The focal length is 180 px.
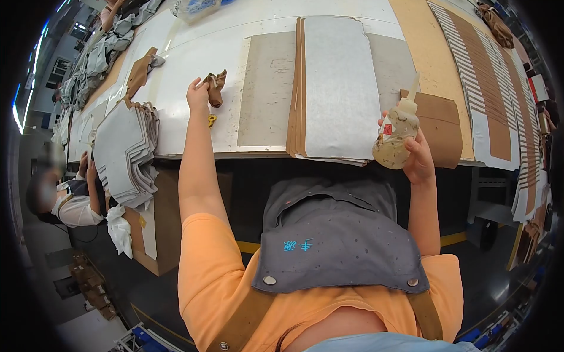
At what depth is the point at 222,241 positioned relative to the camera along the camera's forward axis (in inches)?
8.96

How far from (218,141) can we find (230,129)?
48 mm

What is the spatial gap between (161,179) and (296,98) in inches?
20.24

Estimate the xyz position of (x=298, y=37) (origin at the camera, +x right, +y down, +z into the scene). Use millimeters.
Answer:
(43, -383, 396)

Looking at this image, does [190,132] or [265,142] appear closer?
[190,132]

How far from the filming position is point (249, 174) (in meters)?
1.749

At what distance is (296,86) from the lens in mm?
401

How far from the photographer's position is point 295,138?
1.294 feet

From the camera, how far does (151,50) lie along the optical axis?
49.8 centimetres

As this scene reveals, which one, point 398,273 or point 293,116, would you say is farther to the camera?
point 293,116

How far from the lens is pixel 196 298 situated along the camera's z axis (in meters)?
0.147

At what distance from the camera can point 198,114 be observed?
0.359m

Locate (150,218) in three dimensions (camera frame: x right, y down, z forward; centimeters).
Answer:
(-49.2, 16.2, 54.3)

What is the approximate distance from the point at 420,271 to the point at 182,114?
0.668 meters

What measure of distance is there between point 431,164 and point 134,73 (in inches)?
39.33

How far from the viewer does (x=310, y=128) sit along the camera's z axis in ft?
1.276

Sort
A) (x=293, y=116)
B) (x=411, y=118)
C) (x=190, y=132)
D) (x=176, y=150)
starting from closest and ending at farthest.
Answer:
(x=411, y=118) → (x=190, y=132) → (x=293, y=116) → (x=176, y=150)

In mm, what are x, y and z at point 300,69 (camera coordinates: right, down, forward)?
(44, -263, 394)

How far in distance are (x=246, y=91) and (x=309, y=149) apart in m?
0.231

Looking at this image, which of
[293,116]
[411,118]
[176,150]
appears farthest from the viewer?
[176,150]

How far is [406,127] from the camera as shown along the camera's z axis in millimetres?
216

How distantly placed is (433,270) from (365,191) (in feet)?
0.982

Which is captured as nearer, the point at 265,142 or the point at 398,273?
the point at 398,273
